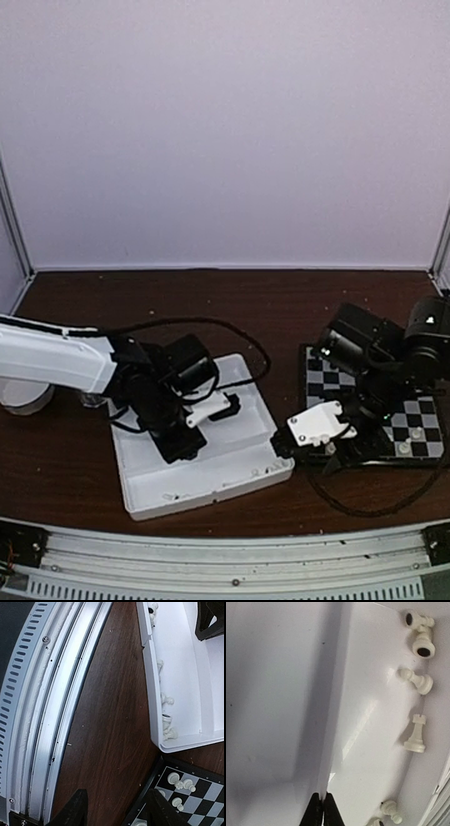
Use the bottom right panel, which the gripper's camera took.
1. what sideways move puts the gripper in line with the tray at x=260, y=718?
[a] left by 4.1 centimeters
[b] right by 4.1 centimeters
[a]
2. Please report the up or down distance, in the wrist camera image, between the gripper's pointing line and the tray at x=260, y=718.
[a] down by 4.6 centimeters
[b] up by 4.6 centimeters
[b]
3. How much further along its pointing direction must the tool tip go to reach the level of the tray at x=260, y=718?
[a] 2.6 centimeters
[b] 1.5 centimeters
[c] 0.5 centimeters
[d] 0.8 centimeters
[a]
